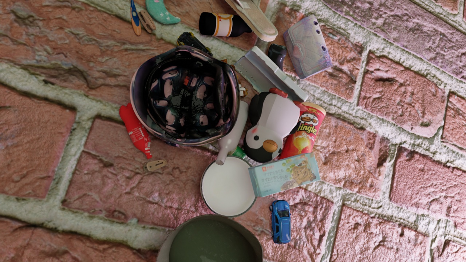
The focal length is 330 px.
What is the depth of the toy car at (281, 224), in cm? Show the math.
Opposite edges: (278, 199), (282, 244)
True size ≈ 12.2 cm
Size in pixels = √((282 − 278)² + (244 − 199)²) = 45 px
Depth = focal length × true size / size in pixels = 330 × 12.2 / 45 = 89.5 cm
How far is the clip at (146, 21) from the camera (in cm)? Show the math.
Opposite edges: (140, 10), (152, 30)
True size ≈ 6.2 cm
Size in pixels = √((152 − 140)² + (30 − 10)²) = 23 px
Depth = focal length × true size / size in pixels = 330 × 6.2 / 23 = 89.0 cm
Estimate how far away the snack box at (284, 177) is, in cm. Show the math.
Opposite edges: (251, 183), (318, 166)
True size ≈ 17.3 cm
Size in pixels = √((318 − 251)² + (183 − 166)²) = 69 px
Depth = focal length × true size / size in pixels = 330 × 17.3 / 69 = 82.7 cm
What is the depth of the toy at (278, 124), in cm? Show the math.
Opposite edges: (287, 94), (247, 155)
True size ≈ 19.6 cm
Size in pixels = √((287 − 247)² + (155 − 94)²) = 73 px
Depth = focal length × true size / size in pixels = 330 × 19.6 / 73 = 88.6 cm
